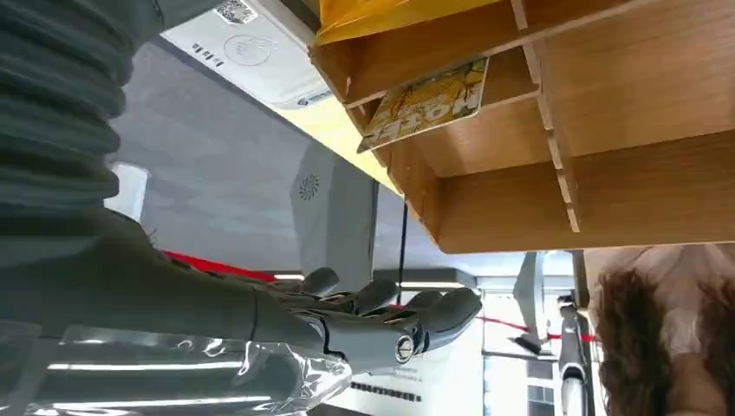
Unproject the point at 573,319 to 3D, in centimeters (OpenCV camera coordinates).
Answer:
(91.7, 48.7, 166.3)

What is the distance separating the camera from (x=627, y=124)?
0.220 metres

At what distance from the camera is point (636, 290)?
73.6cm

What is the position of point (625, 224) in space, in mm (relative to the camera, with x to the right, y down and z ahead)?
(152, 8, 220)

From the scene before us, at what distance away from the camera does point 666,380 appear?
665 mm

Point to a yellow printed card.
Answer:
[426, 104]

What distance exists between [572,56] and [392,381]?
500.5cm

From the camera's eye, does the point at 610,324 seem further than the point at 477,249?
Yes

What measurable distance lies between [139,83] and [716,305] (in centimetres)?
208.2

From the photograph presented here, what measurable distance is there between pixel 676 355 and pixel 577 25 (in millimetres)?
778

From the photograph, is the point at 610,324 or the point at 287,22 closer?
the point at 287,22

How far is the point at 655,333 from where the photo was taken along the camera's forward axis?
696 millimetres

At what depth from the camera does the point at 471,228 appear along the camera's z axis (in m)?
0.276

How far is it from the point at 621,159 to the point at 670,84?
0.051m

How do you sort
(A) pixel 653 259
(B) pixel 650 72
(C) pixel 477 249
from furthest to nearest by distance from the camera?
1. (A) pixel 653 259
2. (C) pixel 477 249
3. (B) pixel 650 72

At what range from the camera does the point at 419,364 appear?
460.4 cm

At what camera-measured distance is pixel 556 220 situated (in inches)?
9.55

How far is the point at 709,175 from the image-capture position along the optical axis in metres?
0.205
